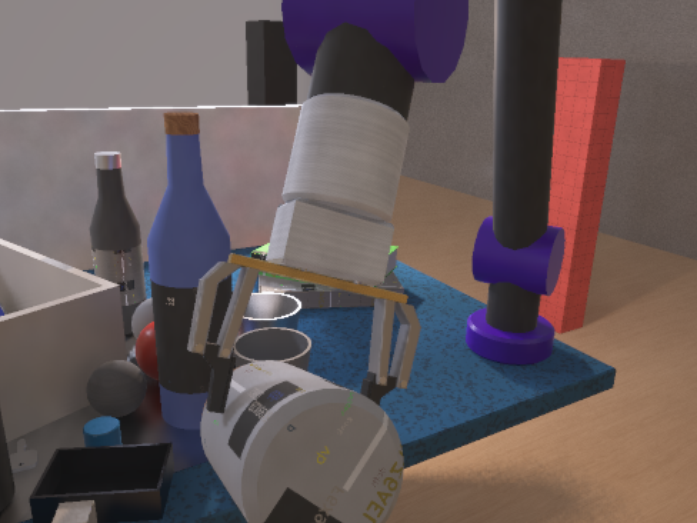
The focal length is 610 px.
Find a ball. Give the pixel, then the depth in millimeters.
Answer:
(116,387), 600 millimeters

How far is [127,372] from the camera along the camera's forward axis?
61.3 centimetres

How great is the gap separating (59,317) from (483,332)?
47.6cm

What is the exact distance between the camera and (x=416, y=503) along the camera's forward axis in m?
1.487

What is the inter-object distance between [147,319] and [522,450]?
1.287 meters

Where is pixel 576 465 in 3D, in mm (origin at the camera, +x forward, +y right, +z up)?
(1639, 615, -549)

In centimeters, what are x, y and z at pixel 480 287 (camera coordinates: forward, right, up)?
(289.5, 62.6, -12.6)

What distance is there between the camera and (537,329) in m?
0.770

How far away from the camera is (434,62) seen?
0.377m

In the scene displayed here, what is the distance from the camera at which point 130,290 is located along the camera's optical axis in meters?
0.796

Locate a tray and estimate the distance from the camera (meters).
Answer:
(106, 476), 0.536 meters

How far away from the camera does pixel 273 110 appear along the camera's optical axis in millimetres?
1193

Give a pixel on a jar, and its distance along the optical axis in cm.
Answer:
[304, 460], 29.2 cm

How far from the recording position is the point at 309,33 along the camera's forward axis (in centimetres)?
38.3

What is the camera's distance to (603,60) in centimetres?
209.7

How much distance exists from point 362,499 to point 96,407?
0.397 meters

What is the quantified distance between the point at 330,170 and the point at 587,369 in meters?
0.532

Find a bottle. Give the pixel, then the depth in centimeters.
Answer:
[177,272], 55.7 centimeters
